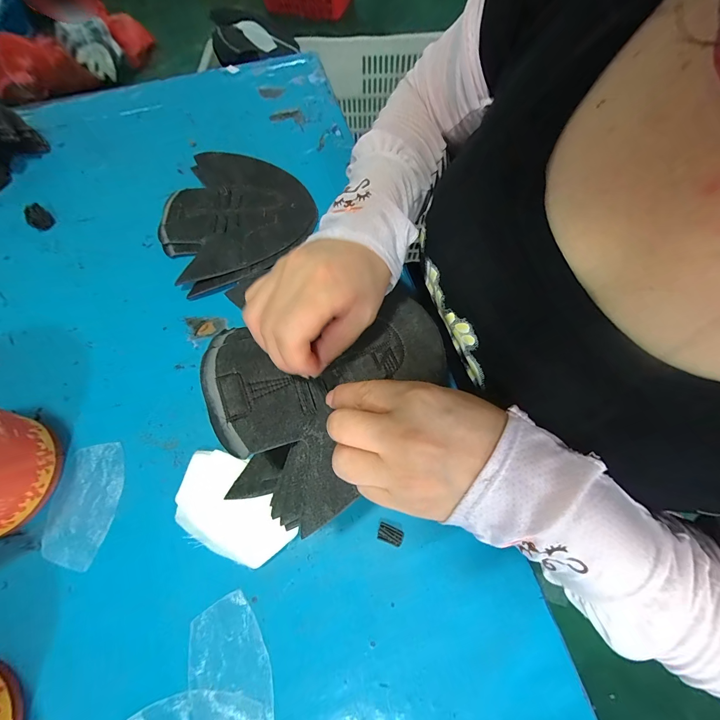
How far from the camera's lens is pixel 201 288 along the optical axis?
1.109 ft

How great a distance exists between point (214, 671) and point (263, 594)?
0.053 m

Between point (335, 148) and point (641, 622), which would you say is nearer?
point (641, 622)

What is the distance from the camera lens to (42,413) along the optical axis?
297 mm

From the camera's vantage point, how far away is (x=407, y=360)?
0.813 feet

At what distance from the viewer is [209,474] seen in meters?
0.268

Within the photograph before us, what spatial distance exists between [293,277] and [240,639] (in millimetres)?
257

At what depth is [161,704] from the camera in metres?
0.220

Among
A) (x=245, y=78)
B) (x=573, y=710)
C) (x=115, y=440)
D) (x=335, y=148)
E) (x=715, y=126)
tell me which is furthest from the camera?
(x=245, y=78)

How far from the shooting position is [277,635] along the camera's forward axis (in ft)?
0.773

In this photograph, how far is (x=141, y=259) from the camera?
35.7 centimetres

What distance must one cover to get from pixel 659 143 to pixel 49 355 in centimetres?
47.3

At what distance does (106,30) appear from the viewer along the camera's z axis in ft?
5.041

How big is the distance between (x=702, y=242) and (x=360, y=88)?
915 millimetres

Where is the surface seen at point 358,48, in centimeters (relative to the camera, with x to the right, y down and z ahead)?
(-0.4, -69.8, 72.8)

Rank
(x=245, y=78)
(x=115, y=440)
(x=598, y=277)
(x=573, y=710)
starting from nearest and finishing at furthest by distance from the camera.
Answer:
(x=598, y=277) → (x=573, y=710) → (x=115, y=440) → (x=245, y=78)

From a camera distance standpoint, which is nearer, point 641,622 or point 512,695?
point 641,622

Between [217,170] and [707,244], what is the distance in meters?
0.450

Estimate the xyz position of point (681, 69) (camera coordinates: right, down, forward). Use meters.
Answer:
(0.127, -0.116, 0.129)

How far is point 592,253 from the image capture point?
166mm

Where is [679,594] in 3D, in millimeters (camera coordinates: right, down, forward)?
(165, 121, 168)

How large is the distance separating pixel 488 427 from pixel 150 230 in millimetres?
412

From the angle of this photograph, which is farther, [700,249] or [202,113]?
[202,113]
